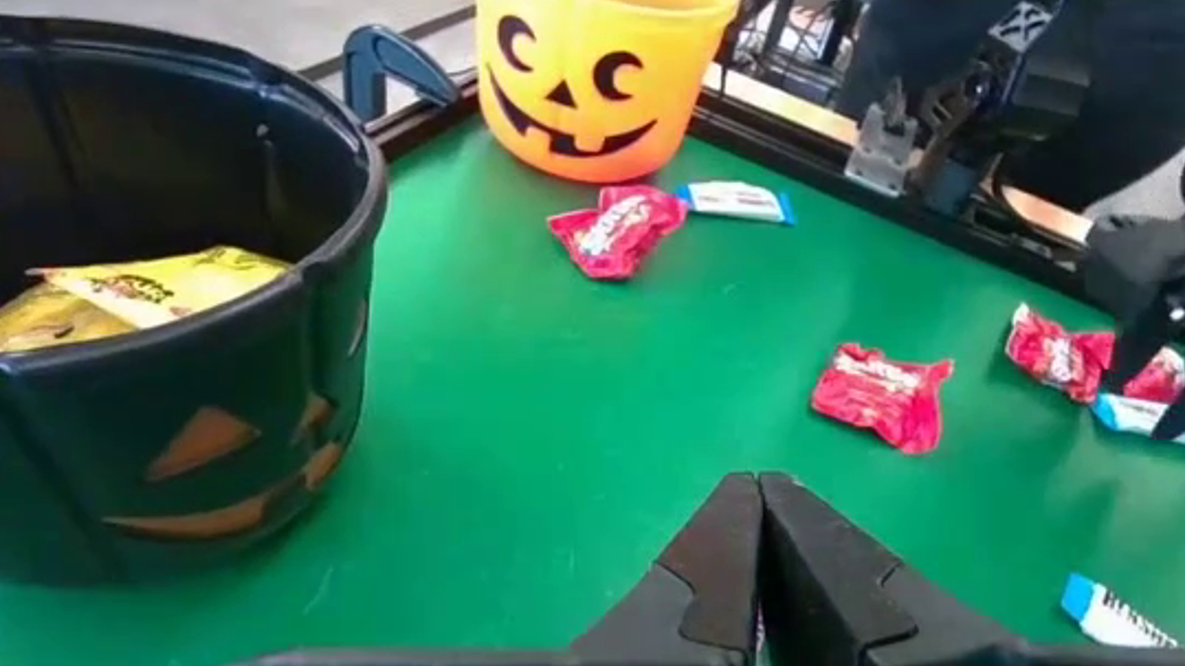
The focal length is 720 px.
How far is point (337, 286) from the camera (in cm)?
20.6
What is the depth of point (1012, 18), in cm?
51.0
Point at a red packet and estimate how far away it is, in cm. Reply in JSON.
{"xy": [876, 392], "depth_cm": 41.6}
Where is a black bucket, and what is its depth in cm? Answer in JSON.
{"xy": [172, 148], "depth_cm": 27.9}
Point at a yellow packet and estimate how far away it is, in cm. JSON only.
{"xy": [152, 291], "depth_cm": 24.4}
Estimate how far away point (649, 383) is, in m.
0.391
